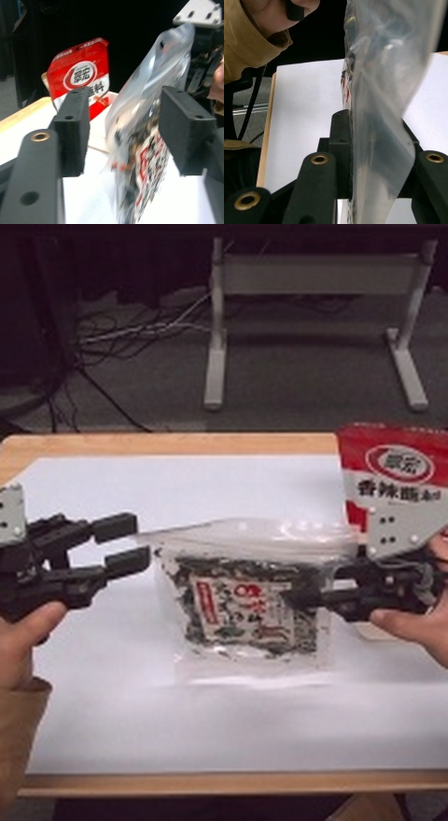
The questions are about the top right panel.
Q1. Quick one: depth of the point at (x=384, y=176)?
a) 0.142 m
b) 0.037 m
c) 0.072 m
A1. c

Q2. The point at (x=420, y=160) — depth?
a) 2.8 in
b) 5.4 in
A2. a

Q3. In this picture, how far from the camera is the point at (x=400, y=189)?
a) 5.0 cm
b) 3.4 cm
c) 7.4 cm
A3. c

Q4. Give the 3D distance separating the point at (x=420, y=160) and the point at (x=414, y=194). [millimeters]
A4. 16 mm

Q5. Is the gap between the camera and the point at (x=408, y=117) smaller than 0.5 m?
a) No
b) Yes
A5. b

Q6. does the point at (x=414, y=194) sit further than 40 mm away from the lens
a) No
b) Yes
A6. b

